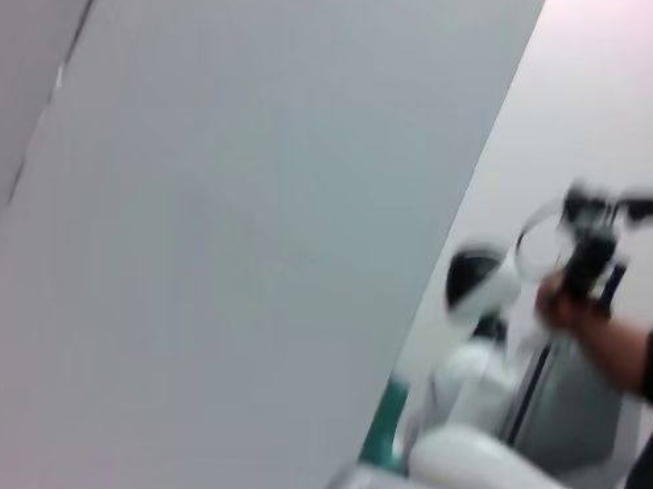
* **depth to the spot at [272, 339]:** 0.756 meters
* **the spot at [231, 464] depth:** 0.758 meters
* **the spot at [256, 439] distance from lens:** 0.758 meters
* **depth at the spot at [177, 423]:** 0.757 meters
* **distance camera to the spot at [370, 81]:** 0.745 meters
* **Distance (the spot at [177, 423], the spot at [256, 439]):** 0.077 meters
* **viewer distance to the spot at [108, 280]:** 0.755 meters
